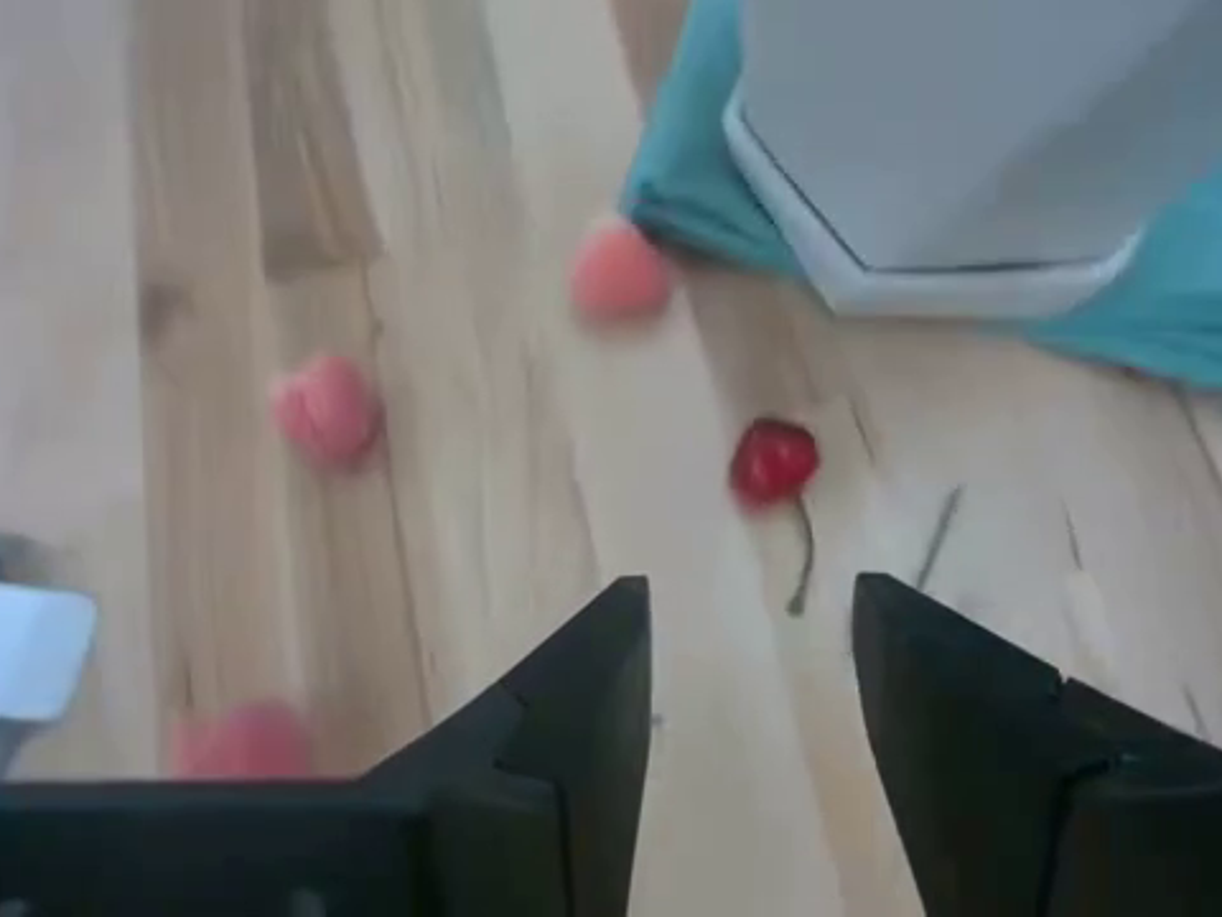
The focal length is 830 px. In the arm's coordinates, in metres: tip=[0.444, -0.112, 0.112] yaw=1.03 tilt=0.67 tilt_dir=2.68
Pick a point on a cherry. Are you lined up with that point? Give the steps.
Cherry: at (777, 459)
Where the gripper would land if lowered straight down: (742, 669)
Error right in the image ~ 0.009 m
Error up in the image ~ 0.052 m
Image right, in the arm's axes = (cos(yaw), sin(yaw)) = (cos(1.03), sin(1.03)) = (0.515, 0.857)
Image up, in the arm's axes = (-sin(yaw), cos(yaw)) = (-0.857, 0.515)
Move = error right * image right + error up * image up = 0.009 * (0.515, 0.857) + 0.052 * (-0.857, 0.515) = (-0.040, 0.034) m
New position = tip + move = (0.444, -0.112) + (-0.040, 0.034) = (0.404, -0.078) m
Distance to move = sqrt((-0.040)**2 + 0.034**2) = 0.052 m
Lined up (within 0.02 m)? 0.052 >= 0.02, so no
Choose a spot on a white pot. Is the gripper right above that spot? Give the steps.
White pot: at (976, 154)
Where the gripper would land if lowered straight down: (742, 669)
Error right in the image ~ 0.048 m
Error up in the image ~ 0.098 m
Image right, in the arm's axes = (cos(yaw), sin(yaw)) = (cos(1.03), sin(1.03)) = (0.515, 0.857)
Image up, in the arm's axes = (-sin(yaw), cos(yaw)) = (-0.857, 0.515)
Move = error right * image right + error up * image up = 0.048 * (0.515, 0.857) + 0.098 * (-0.857, 0.515) = (-0.059, 0.092) m
New position = tip + move = (0.444, -0.112) + (-0.059, 0.092) = (0.385, -0.020) m
Distance to move = sqrt((-0.059)**2 + 0.092**2) = 0.109 m
Lined up (within 0.02 m)? 0.109 >= 0.02, so no
